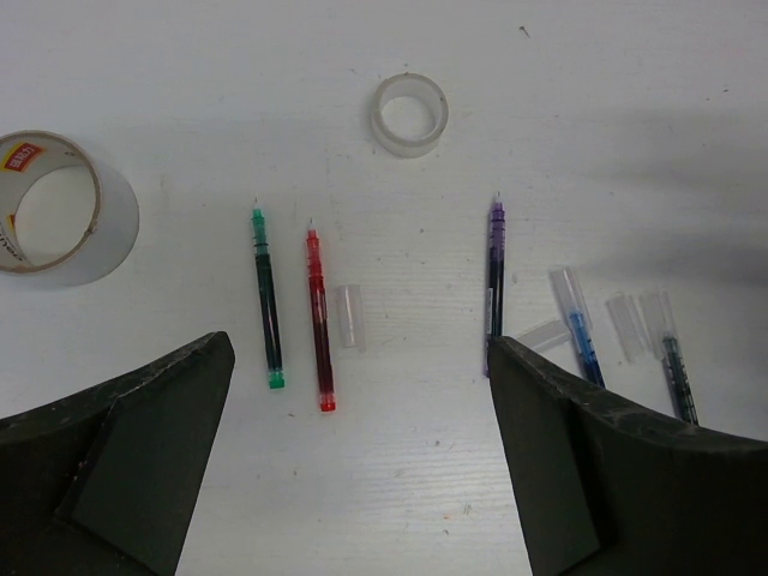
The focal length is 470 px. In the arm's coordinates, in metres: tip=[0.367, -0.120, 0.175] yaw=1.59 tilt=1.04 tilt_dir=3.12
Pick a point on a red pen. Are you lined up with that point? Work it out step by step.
Red pen: pixel (313, 243)
Where the gripper would land, going straight down: (350, 356)
Gap right in the picture ≈ -0.025 m
Gap up in the picture ≈ 0.072 m
Picture right, in the arm's axes = (cos(yaw), sin(yaw)) = (cos(1.59), sin(1.59)) = (-0.019, 1.000)
Picture up, in the arm's axes = (-sin(yaw), cos(yaw)) = (-1.000, -0.019)
Move = gap right × picture right + gap up × picture up = -0.025 × (-0.019, 1.000) + 0.072 × (-1.000, -0.019) = (-0.072, -0.026) m
Target = tip + move = (0.367, -0.120) + (-0.072, -0.026) = (0.295, -0.146) m
Length of the move = √((-0.072)² + (-0.026)²) = 0.077 m
Lined up (within 0.02 m)? 0.077 ≥ 0.02, so no
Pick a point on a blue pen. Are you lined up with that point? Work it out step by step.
Blue pen: pixel (564, 279)
Where the gripper would land, going straight down: (350, 356)
Gap right in the picture ≈ 0.142 m
Gap up in the picture ≈ 0.052 m
Picture right, in the arm's axes = (cos(yaw), sin(yaw)) = (cos(1.59), sin(1.59)) = (-0.019, 1.000)
Picture up, in the arm's axes = (-sin(yaw), cos(yaw)) = (-1.000, -0.019)
Move = gap right × picture right + gap up × picture up = 0.142 × (-0.019, 1.000) + 0.052 × (-1.000, -0.019) = (-0.055, 0.141) m
Target = tip + move = (0.367, -0.120) + (-0.055, 0.141) = (0.312, 0.021) m
Length of the move = √((-0.055)² + 0.141²) = 0.151 m
Lined up (within 0.02 m)? 0.151 ≥ 0.02, so no
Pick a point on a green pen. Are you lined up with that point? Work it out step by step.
Green pen: pixel (259, 228)
Where the gripper would land, going straight down: (350, 356)
Gap right in the picture ≈ -0.059 m
Gap up in the picture ≈ 0.081 m
Picture right, in the arm's axes = (cos(yaw), sin(yaw)) = (cos(1.59), sin(1.59)) = (-0.019, 1.000)
Picture up, in the arm's axes = (-sin(yaw), cos(yaw)) = (-1.000, -0.019)
Move = gap right × picture right + gap up × picture up = -0.059 × (-0.019, 1.000) + 0.081 × (-1.000, -0.019) = (-0.080, -0.061) m
Target = tip + move = (0.367, -0.120) + (-0.080, -0.061) = (0.287, -0.181) m
Length of the move = √((-0.080)² + (-0.061)²) = 0.101 m
Lined up (within 0.02 m)? 0.101 ≥ 0.02, so no
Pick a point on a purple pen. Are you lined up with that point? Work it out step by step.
Purple pen: pixel (495, 306)
Where the gripper would land, going straight down: (350, 356)
Gap right in the picture ≈ 0.094 m
Gap up in the picture ≈ 0.032 m
Picture right, in the arm's axes = (cos(yaw), sin(yaw)) = (cos(1.59), sin(1.59)) = (-0.019, 1.000)
Picture up, in the arm's axes = (-sin(yaw), cos(yaw)) = (-1.000, -0.019)
Move = gap right × picture right + gap up × picture up = 0.094 × (-0.019, 1.000) + 0.032 × (-1.000, -0.019) = (-0.034, 0.093) m
Target = tip + move = (0.367, -0.120) + (-0.034, 0.093) = (0.333, -0.027) m
Length of the move = √((-0.034)² + 0.093²) = 0.099 m
Lined up (within 0.02 m)? 0.099 ≥ 0.02, so no
